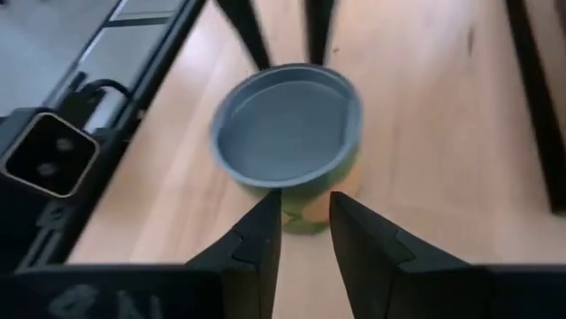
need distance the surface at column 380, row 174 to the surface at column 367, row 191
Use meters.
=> 0.013 m
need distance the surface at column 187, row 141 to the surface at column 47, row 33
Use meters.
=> 2.258 m
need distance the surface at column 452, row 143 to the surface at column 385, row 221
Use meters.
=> 0.103 m
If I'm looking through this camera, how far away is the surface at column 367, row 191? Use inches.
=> 6.2 in
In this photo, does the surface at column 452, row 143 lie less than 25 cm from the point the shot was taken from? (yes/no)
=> yes
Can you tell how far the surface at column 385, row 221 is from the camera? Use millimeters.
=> 82 mm
